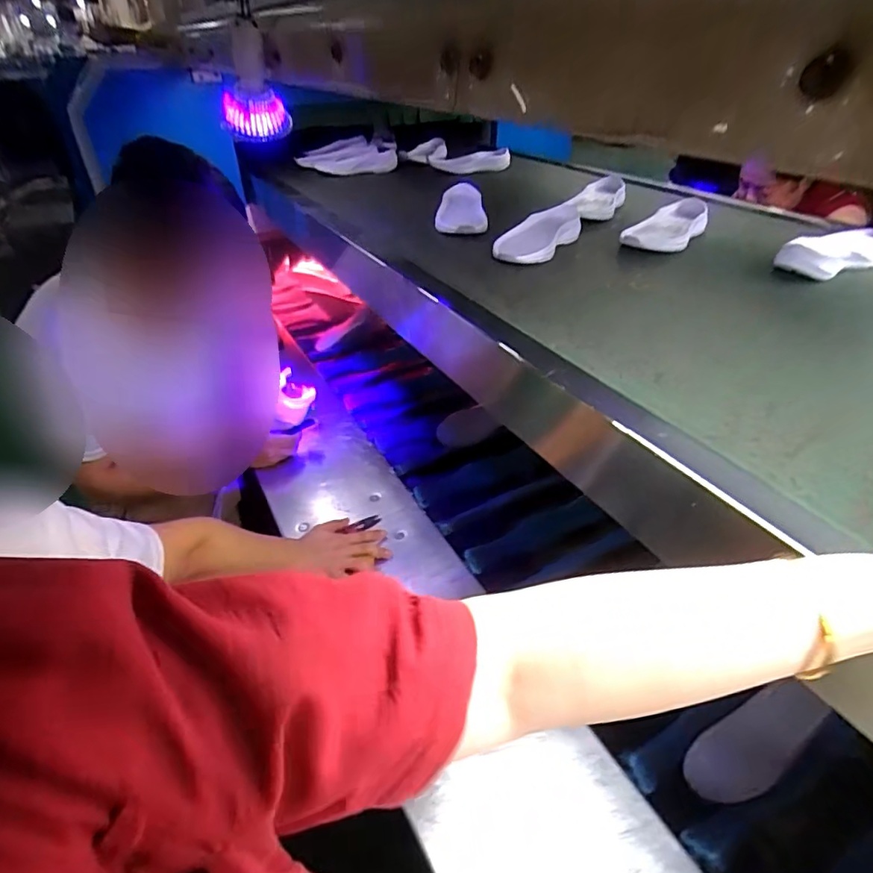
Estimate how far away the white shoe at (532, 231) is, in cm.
86.5
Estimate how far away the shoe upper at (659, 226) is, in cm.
89.6
